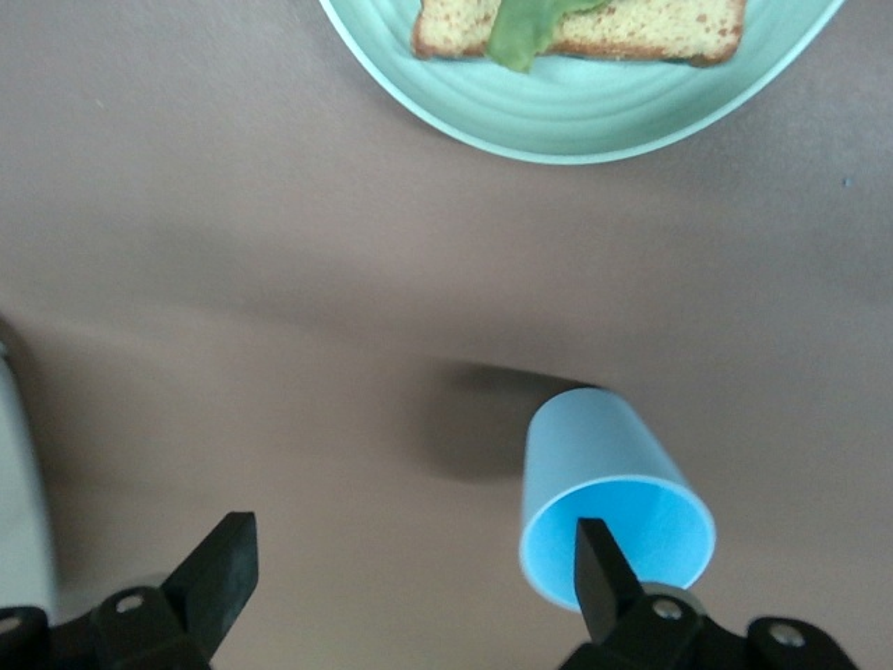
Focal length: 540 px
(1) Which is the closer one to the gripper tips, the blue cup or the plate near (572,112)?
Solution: blue cup
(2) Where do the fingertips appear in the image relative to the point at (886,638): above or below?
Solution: above
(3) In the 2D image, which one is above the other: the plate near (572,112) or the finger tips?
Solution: the plate near (572,112)
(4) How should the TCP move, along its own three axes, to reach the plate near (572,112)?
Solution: right by 5.8 cm; up by 14.7 cm; forward by 6.1 cm
